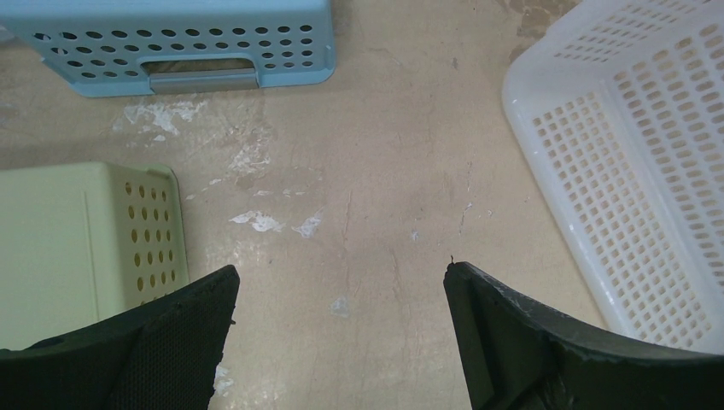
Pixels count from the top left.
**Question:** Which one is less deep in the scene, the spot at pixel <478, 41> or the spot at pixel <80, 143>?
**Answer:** spot at pixel <80, 143>

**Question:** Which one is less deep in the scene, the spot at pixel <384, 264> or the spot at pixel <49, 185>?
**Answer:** spot at pixel <49, 185>

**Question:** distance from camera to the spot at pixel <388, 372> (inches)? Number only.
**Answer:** 11.7

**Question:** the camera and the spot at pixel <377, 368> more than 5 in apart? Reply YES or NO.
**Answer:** YES

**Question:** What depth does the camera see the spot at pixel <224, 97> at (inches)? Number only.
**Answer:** 11.7

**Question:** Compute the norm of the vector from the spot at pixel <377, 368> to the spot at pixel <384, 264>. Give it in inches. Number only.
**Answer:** 3.3

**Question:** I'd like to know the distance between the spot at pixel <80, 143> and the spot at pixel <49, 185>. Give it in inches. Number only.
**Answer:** 3.9

